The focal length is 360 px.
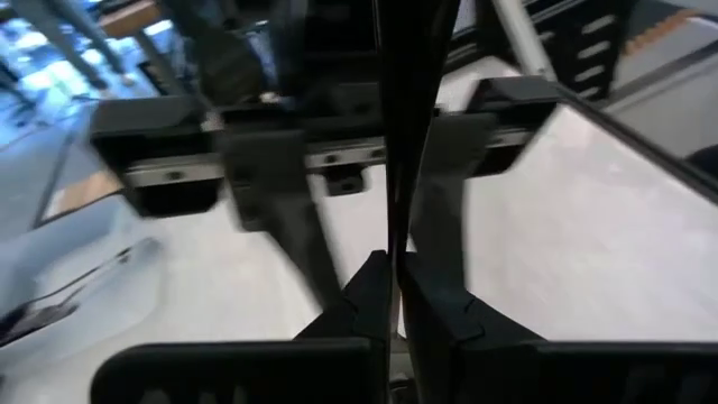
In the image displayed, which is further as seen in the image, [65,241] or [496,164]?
[65,241]

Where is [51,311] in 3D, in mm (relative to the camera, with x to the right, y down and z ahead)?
(-342, 116, 395)

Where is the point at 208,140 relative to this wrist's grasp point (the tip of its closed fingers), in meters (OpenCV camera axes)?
(-0.068, -0.043, 0.026)

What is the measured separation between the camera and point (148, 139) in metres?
0.131

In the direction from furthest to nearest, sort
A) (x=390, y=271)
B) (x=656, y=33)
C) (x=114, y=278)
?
(x=656, y=33) > (x=114, y=278) > (x=390, y=271)

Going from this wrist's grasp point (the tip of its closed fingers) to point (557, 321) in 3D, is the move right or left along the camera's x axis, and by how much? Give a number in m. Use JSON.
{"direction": "right", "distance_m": 0.136}

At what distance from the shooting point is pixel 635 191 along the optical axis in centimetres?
32.1

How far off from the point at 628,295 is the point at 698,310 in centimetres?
4.0

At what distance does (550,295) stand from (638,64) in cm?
159.3

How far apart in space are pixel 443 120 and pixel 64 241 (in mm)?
518

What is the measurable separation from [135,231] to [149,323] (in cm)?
13.3

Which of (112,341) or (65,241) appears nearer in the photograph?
(112,341)

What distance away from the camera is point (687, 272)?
0.269 m

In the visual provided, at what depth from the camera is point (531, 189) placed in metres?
0.352

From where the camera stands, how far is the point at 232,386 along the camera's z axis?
0.119ft

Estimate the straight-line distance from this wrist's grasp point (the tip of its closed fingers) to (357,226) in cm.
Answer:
26.8

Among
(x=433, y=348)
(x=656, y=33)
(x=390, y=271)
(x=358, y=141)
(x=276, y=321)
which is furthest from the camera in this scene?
(x=656, y=33)

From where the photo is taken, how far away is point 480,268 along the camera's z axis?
12.35 inches

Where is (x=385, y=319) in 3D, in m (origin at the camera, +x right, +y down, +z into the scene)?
(0.004, 0.021, 0.066)

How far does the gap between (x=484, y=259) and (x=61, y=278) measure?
47.3cm

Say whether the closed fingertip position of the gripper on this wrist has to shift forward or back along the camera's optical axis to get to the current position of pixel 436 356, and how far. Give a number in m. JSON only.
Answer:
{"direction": "back", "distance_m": 0.041}

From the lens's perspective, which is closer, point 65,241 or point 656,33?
point 65,241

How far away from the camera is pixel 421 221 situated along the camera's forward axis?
0.154m

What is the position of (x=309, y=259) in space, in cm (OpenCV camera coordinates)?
(-2.1, 2.1, 14.3)

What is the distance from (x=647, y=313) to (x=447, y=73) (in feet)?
1.202

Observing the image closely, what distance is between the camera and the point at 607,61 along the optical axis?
0.572 metres

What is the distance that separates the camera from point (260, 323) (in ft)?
1.105
